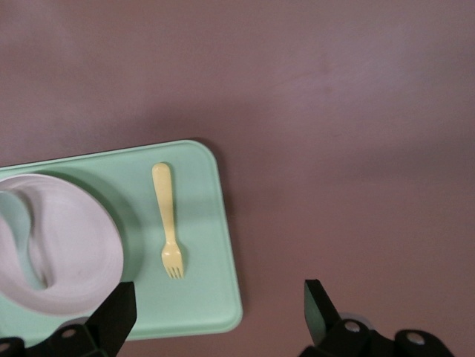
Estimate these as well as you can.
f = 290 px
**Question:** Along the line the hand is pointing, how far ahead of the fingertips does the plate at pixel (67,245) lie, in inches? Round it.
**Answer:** 8 inches

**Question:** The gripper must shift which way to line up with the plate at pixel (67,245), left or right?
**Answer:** left

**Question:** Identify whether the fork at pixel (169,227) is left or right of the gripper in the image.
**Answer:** left

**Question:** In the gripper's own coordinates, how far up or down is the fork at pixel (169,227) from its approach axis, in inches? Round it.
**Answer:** 1 inch down

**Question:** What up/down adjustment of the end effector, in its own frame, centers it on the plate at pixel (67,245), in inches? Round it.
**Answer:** 2 inches down

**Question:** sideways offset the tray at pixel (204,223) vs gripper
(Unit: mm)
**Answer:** 31 millimetres left

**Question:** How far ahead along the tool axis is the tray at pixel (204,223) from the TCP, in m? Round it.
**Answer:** 0.20 metres

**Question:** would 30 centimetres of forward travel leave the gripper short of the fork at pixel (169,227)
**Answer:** no

